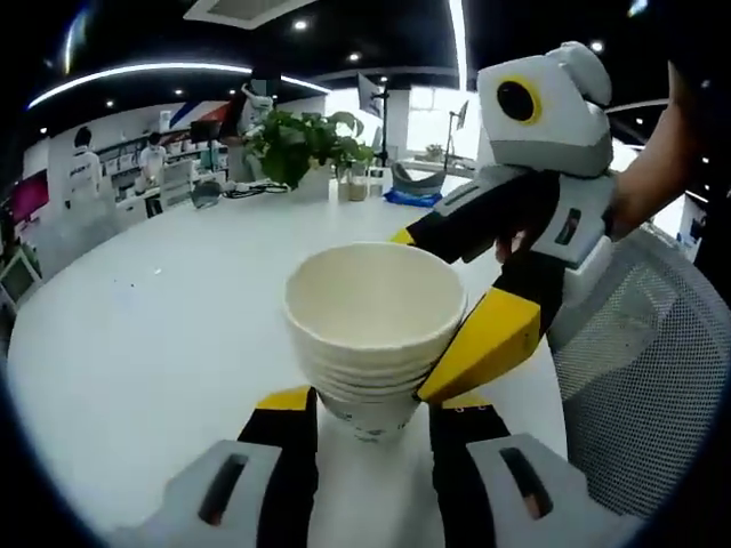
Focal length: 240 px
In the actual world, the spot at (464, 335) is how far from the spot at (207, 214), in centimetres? 79.8
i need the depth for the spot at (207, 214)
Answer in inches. 24.3
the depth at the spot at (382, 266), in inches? 4.2
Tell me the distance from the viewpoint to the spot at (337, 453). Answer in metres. 0.124
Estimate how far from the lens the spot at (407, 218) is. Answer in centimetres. 55.8
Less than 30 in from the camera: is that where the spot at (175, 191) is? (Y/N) N.
